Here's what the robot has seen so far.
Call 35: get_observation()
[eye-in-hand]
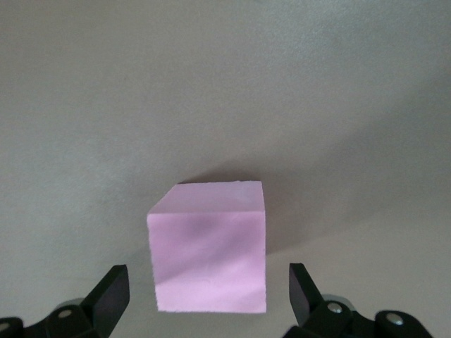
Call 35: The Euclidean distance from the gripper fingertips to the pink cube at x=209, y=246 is four centimetres.
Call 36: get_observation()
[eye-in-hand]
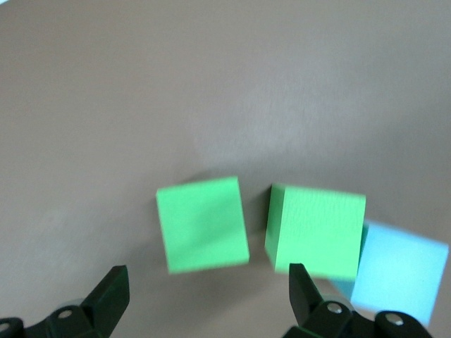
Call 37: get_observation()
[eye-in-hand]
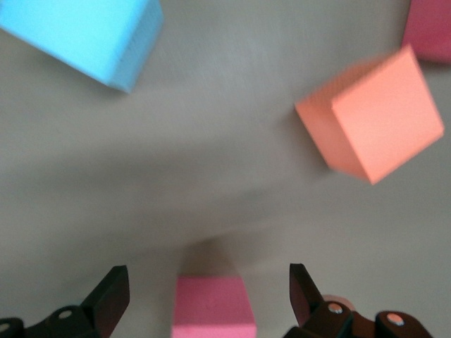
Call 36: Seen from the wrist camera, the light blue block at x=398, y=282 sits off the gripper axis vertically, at three centimetres down.
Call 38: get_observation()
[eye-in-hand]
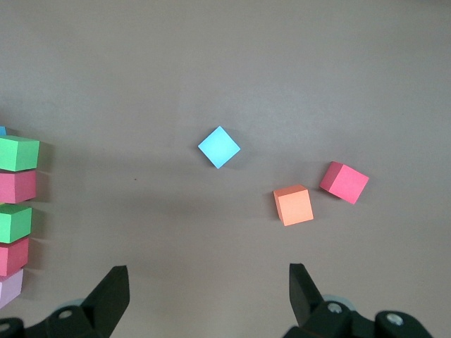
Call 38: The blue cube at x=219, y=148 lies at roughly fifty-three centimetres from the camera.
